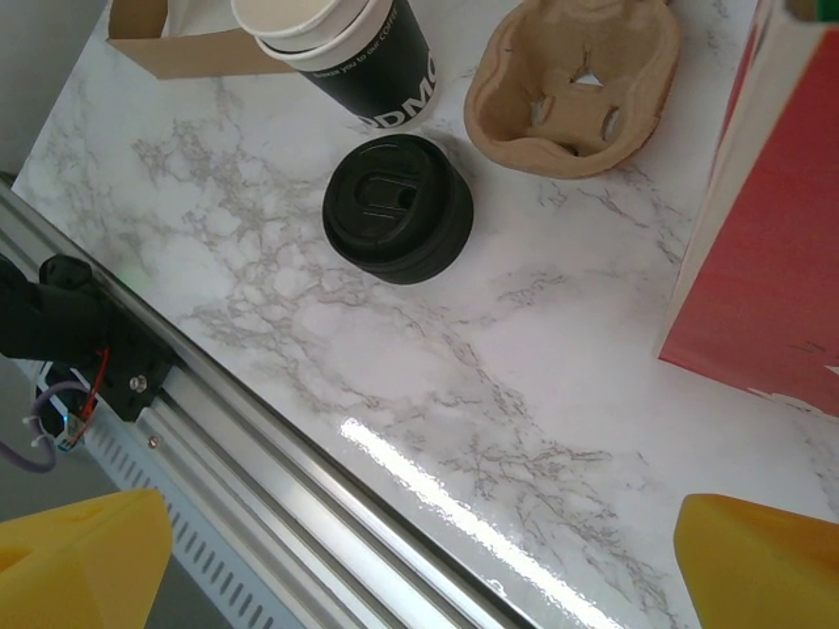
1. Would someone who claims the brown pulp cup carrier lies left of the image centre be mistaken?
Yes
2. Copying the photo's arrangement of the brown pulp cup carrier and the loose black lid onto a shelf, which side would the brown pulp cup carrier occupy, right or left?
Right
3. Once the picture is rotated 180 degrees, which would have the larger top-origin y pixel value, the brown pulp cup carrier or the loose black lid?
The brown pulp cup carrier
